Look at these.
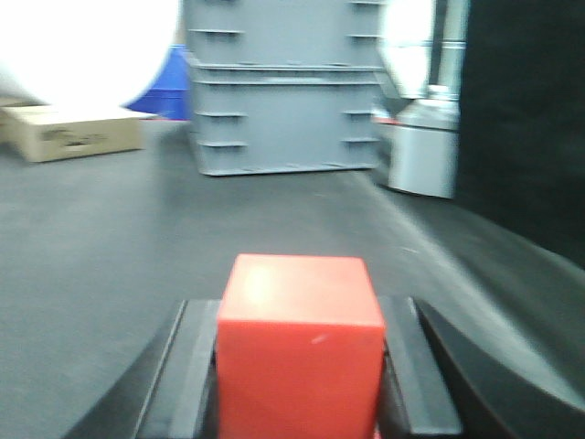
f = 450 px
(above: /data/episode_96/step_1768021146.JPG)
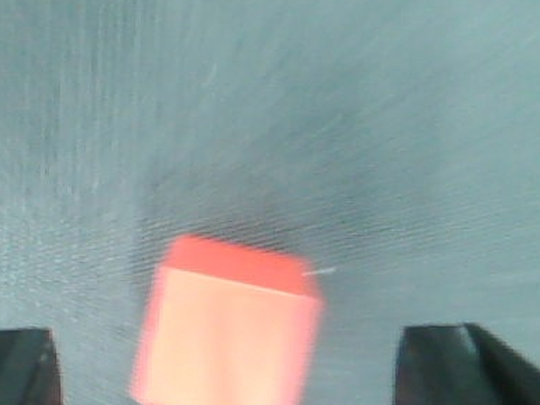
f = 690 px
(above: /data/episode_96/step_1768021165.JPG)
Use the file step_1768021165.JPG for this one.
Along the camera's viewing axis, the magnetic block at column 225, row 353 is 16 cm out.
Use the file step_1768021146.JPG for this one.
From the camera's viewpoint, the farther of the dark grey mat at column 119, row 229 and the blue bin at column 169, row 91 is the blue bin.
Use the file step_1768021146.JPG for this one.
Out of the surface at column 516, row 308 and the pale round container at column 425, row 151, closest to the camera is the surface at column 516, row 308.
